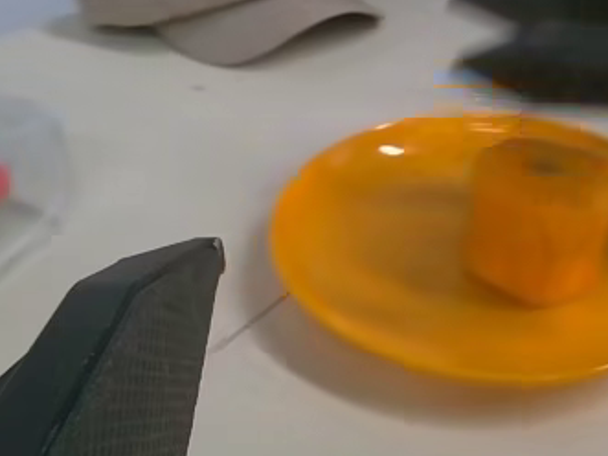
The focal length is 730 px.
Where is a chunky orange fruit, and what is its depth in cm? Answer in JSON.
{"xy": [542, 219], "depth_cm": 27.3}
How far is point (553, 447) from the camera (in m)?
0.245
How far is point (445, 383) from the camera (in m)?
0.265
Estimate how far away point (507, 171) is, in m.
0.283
